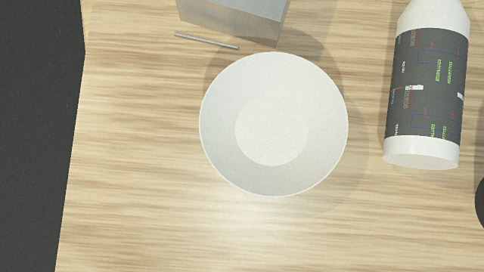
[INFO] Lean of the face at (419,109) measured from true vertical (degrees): 66
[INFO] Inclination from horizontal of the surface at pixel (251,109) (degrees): 0
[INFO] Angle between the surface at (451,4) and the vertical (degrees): 61
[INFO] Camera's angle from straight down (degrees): 12
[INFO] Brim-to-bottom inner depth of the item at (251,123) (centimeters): 2.8
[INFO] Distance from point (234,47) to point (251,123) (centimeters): 7.3
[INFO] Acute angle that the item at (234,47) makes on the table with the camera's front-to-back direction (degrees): 78
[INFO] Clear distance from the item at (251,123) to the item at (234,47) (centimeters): 3.6
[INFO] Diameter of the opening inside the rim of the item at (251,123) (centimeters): 12.2
